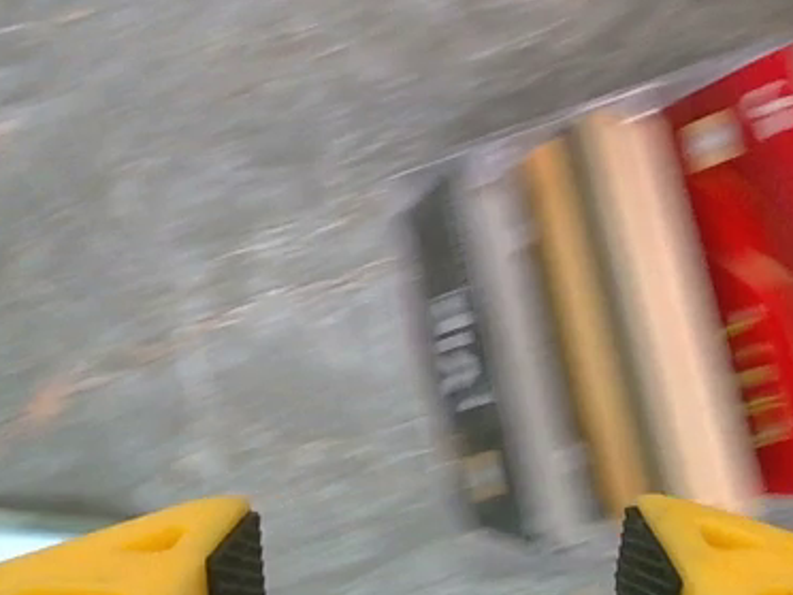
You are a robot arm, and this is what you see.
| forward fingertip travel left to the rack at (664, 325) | 77 mm. |
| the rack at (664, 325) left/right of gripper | Right. |
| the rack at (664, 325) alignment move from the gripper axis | Right: 47 mm, down: 23 mm. |
